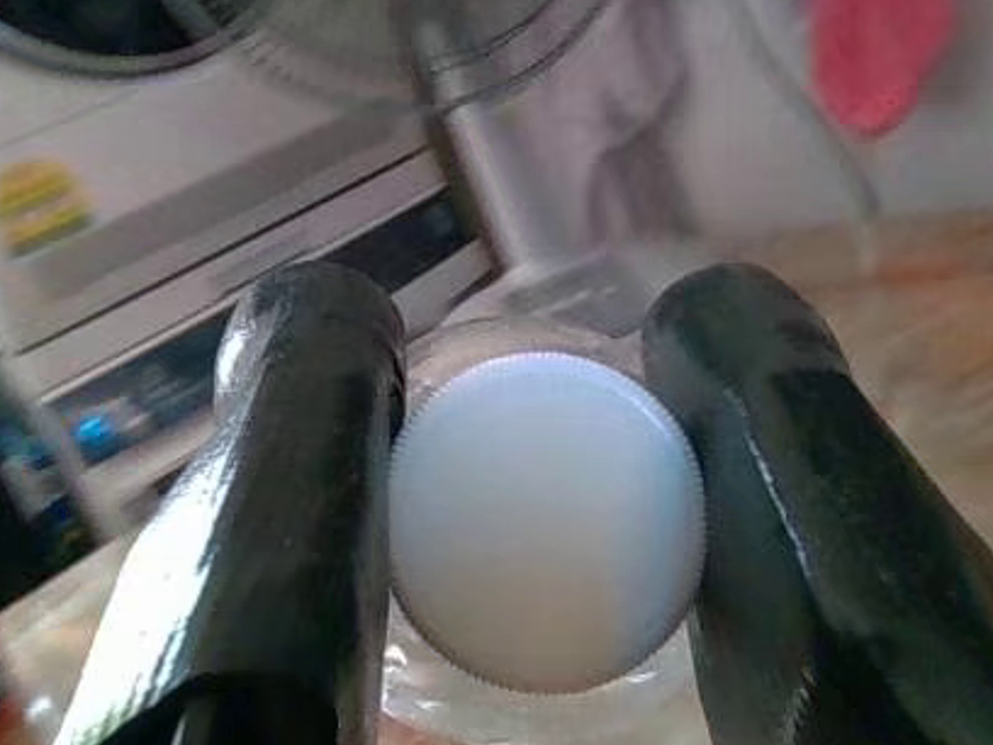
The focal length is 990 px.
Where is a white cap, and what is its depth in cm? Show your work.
Pixel: (546, 522)
Endpoints: (547, 351), (547, 692)
Apparent span = 692 - 351 = 341 px
Actual span ~ 2.7 cm
Depth = focal length * actual span / apparent span = 990 * 2.7 / 341 = 7.8 cm
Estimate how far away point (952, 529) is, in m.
0.06
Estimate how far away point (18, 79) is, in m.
0.96
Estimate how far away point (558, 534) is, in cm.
7.8
